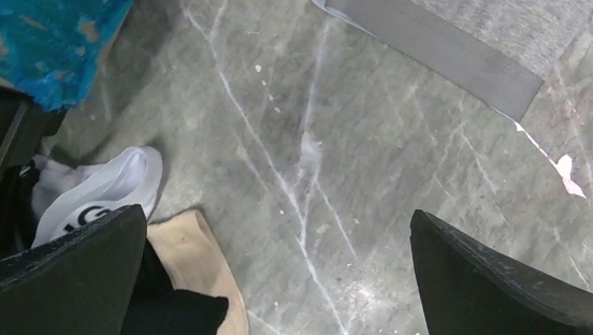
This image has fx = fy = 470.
est. distance pixel 436,307 to pixel 346,322 (centimetres):
20.5
pixel 226,15 observed depth (centimetres):
30.1
larger camera distance pixel 75,317 or pixel 459,134:
pixel 459,134
farther target (pixel 346,322, pixel 436,307):
pixel 346,322
measured depth of pixel 583,98 (centimetres):
31.8
spatial distance pixel 226,15 to pixel 583,98 (centimetres):
25.0
point-to-point distance pixel 459,134–pixel 584,229 (centimetres):
11.2
